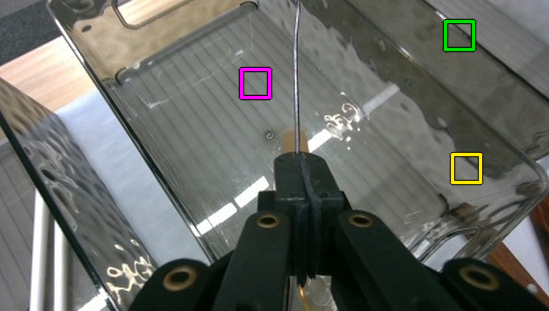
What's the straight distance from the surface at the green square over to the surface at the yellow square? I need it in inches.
3.2 in
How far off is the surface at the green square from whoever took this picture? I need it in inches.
6.6 in
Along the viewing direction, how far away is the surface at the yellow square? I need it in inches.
6.8 in
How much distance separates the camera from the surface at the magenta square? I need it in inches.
9.5 in
